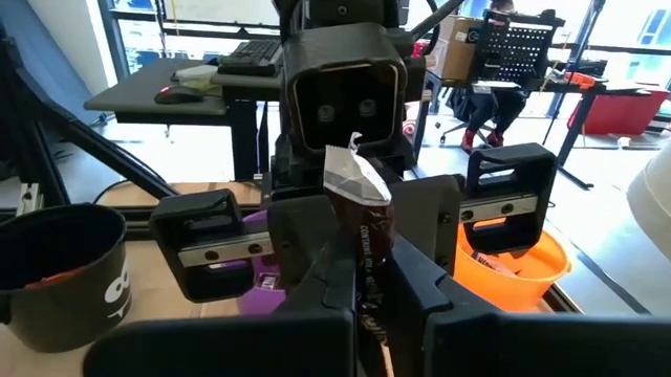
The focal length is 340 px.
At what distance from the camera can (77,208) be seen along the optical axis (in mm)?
436

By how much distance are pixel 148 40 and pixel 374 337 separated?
3.73 metres

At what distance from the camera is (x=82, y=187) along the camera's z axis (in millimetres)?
2165

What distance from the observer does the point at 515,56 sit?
6.938 ft

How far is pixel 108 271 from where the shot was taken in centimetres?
37.4

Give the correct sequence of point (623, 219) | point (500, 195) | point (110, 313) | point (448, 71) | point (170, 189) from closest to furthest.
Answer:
point (500, 195) → point (110, 313) → point (170, 189) → point (448, 71) → point (623, 219)

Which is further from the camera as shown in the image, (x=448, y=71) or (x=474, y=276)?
(x=448, y=71)

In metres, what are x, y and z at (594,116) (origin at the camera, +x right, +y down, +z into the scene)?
(2.573, -0.730, 3.439)

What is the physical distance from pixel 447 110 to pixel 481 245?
340.5 centimetres

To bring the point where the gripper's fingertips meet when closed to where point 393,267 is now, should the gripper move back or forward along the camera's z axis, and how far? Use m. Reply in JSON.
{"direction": "back", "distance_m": 0.029}

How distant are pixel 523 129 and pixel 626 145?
109.4 centimetres

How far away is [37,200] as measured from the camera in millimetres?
469

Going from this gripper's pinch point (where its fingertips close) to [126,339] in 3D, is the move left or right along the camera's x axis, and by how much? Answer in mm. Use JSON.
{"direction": "left", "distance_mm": 33}

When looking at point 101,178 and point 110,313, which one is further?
point 101,178

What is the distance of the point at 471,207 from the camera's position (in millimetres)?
162

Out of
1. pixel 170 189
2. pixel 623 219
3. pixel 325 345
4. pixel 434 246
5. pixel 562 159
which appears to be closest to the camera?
pixel 325 345

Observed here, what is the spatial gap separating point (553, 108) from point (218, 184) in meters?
3.84

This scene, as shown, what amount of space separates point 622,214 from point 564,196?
385 millimetres

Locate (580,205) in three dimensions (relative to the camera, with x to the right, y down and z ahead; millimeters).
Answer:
(1798, 133, 2555)

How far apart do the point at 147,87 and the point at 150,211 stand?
0.60m

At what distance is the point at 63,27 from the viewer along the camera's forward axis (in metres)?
2.67

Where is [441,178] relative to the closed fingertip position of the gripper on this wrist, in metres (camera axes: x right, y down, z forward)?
(0.030, -0.023, 0.031)

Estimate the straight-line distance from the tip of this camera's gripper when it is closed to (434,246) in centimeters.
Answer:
4.4

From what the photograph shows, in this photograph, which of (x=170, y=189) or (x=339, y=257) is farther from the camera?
(x=170, y=189)

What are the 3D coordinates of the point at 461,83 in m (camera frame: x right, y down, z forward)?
(0.802, -0.708, 2.286)

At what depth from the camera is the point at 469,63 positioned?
2231 millimetres

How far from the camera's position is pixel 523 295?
0.40 meters
